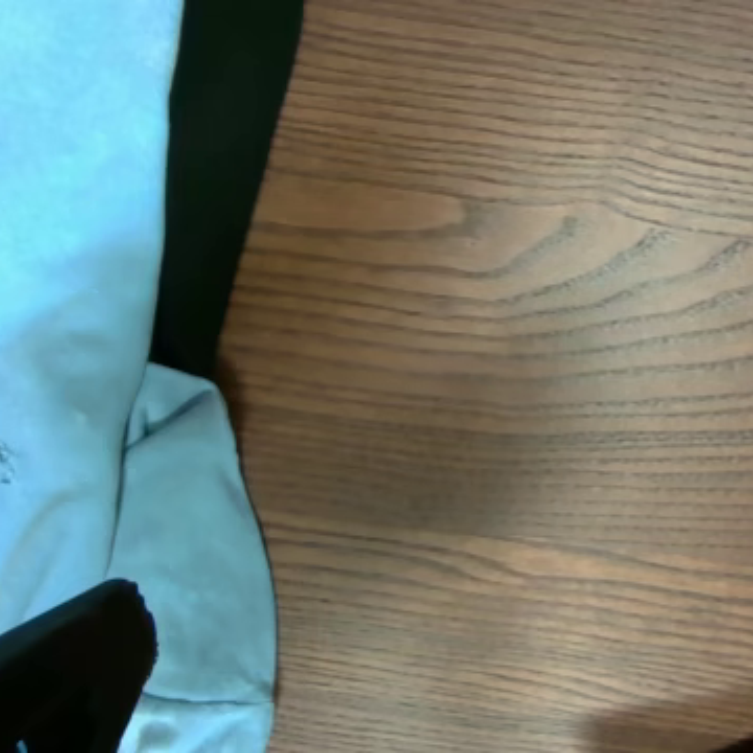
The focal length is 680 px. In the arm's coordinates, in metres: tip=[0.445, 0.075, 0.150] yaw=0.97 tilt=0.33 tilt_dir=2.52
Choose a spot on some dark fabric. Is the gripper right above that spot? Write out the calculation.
Dark fabric: at (241, 32)
Spot straight below the gripper: (467, 416)
Error right in the picture ≈ -0.073 m
Error up in the picture ≈ 0.128 m
Picture right, in the arm's axes = (cos(yaw), sin(yaw)) = (cos(0.97), sin(0.97)) = (0.565, 0.825)
Picture up, in the arm's axes = (-sin(yaw), cos(yaw)) = (-0.825, 0.565)
Move = error right · picture right + error up · picture up = -0.073 · (0.565, 0.825) + 0.128 · (-0.825, 0.565) = (-0.147, 0.012) m
New position = tip + move = (0.445, 0.075) + (-0.147, 0.012) = (0.298, 0.087) m
Length of the move = √((-0.147)² + 0.012²) = 0.147 m
Lined up (within 0.02 m)? 0.147 ≥ 0.02, so no
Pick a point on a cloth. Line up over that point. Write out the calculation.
Cloth: at (21, 461)
Spot straight below the gripper: (467, 416)
Error right in the picture ≈ -0.144 m
Error up in the picture ≈ -0.010 m
Picture right, in the arm's axes = (cos(yaw), sin(yaw)) = (cos(0.97), sin(0.97)) = (0.565, 0.825)
Picture up, in the arm's axes = (-sin(yaw), cos(yaw)) = (-0.825, 0.565)
Move = error right · picture right + error up · picture up = -0.144 · (0.565, 0.825) + (-0.010) · (-0.825, 0.565) = (-0.073, -0.124) m
New position = tip + move = (0.445, 0.075) + (-0.073, -0.124) = (0.372, -0.049) m
Length of the move = √((-0.073)² + (-0.124)²) = 0.144 m
Lined up before the move (within 0.02 m)? 0.144 ≥ 0.02, so no
